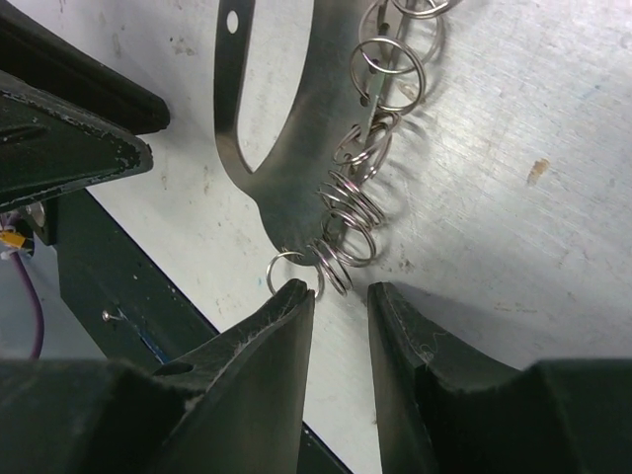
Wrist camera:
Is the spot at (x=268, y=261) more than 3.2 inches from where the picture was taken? yes
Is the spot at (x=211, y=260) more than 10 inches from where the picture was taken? no
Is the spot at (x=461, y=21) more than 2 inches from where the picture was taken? yes
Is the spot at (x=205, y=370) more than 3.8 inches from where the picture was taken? no
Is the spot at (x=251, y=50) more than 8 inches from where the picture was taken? no
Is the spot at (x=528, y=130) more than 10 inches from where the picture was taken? no
